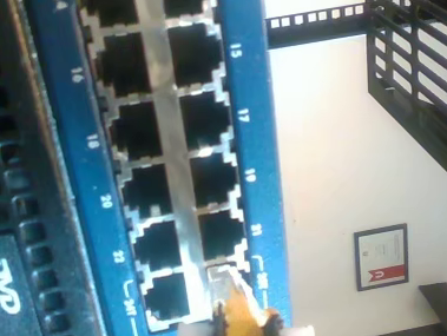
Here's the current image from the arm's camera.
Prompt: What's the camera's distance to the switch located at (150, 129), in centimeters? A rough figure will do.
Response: About 15 cm from the camera.

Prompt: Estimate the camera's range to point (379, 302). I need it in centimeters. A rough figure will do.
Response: About 469 cm.

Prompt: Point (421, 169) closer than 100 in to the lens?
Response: no

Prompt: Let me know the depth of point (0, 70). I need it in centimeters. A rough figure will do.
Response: 13 cm from the camera.

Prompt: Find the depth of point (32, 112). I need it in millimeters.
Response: 132 mm, roughly.

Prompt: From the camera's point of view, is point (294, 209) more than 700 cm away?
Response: no

